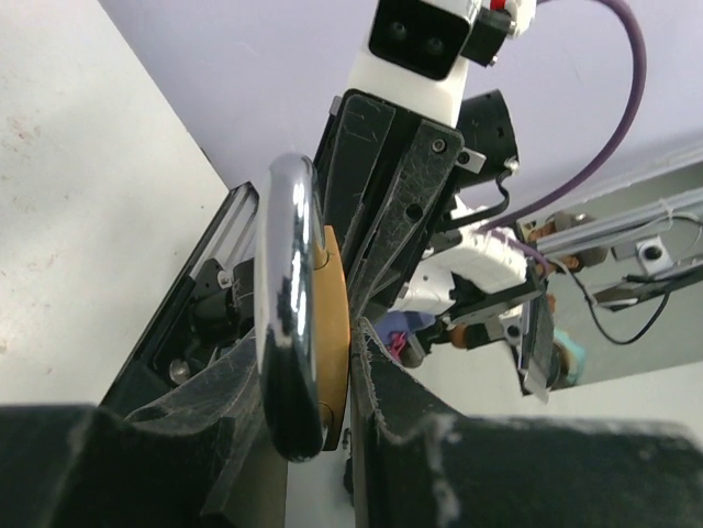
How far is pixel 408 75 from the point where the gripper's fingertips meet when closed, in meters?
0.14

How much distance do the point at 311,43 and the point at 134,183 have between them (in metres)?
0.31

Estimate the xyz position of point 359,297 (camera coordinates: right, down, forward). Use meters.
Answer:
(0.003, 0.014, 0.203)

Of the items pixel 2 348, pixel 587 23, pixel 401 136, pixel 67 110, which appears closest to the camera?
pixel 401 136

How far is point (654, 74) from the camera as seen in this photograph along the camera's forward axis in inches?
28.74

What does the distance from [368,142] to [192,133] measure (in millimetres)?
622

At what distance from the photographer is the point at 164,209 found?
0.60m

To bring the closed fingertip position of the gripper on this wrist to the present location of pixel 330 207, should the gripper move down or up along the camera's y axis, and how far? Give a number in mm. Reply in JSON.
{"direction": "up", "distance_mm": 44}

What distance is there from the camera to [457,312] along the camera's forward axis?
58.6 centimetres

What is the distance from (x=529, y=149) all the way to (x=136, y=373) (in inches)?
27.25

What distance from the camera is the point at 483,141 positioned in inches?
11.78

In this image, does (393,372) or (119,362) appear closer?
(393,372)

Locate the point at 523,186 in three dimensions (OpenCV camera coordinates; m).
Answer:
(0.306, -0.138, 0.856)

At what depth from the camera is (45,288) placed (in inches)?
16.30

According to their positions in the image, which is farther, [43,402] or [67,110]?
[67,110]

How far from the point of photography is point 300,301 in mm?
79

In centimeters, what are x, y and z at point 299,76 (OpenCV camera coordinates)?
(-7.7, -27.4, 69.5)

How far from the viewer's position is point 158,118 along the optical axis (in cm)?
64.5

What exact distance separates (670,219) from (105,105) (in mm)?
807

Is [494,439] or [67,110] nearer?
[494,439]

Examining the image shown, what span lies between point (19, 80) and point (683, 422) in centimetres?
274.9

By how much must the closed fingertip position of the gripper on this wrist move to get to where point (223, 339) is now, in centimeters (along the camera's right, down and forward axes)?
(-14.3, 7.1, 41.2)

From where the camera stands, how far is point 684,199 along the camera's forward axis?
72.9cm

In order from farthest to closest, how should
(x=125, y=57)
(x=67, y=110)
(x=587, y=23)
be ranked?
(x=587, y=23) → (x=125, y=57) → (x=67, y=110)

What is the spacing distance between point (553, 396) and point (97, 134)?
265.6 centimetres

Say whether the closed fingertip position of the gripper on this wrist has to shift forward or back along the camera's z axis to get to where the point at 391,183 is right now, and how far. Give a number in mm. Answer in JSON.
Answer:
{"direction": "forward", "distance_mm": 67}

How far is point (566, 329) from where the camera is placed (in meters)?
3.05
